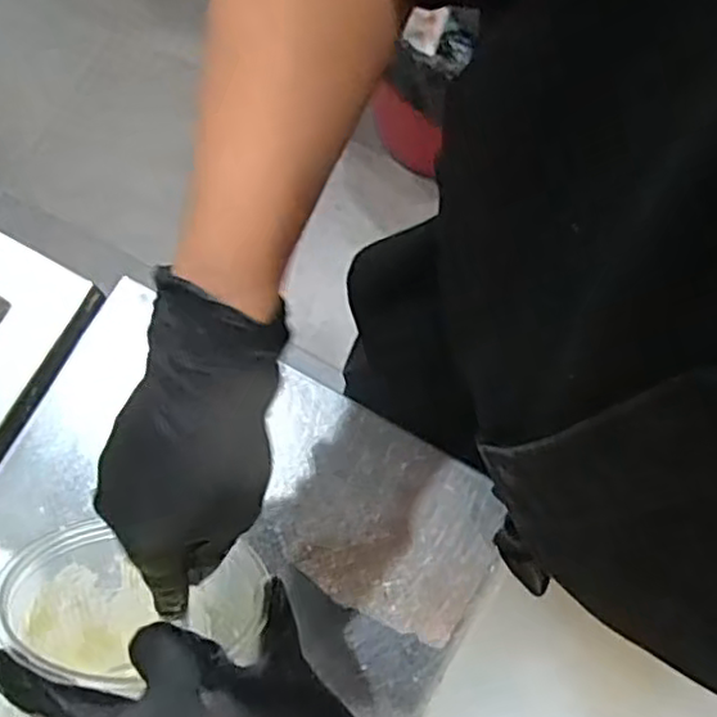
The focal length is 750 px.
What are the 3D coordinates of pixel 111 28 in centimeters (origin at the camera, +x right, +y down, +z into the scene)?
(-48.6, -63.6, 155.7)

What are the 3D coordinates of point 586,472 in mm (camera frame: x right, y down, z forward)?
(87, 45, 285)

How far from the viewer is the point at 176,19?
1596 mm

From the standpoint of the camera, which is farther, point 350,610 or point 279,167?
point 350,610

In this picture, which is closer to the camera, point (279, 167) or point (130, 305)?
point (279, 167)

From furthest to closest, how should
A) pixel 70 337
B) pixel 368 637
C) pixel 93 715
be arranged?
pixel 70 337 > pixel 368 637 > pixel 93 715

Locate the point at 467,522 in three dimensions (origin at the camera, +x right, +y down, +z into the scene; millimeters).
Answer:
(69, 105, 465)

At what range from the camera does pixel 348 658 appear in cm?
44.9

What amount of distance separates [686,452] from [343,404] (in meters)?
0.269

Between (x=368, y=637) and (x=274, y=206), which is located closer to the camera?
(x=274, y=206)

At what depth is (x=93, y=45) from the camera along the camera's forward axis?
153.8 centimetres

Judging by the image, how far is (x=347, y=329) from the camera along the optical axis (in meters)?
0.785

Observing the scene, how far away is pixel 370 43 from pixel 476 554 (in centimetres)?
30.0

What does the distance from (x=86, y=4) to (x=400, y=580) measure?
1.487 m

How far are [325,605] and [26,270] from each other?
301 millimetres

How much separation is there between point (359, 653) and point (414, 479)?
0.114 meters

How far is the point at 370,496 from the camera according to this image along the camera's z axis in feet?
1.563

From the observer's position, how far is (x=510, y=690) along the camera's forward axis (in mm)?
430

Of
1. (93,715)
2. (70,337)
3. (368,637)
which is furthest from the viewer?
(70,337)

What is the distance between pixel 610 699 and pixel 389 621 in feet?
0.441

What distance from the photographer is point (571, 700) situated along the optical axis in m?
0.418

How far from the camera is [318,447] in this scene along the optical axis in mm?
482

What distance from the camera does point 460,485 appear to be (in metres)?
0.472
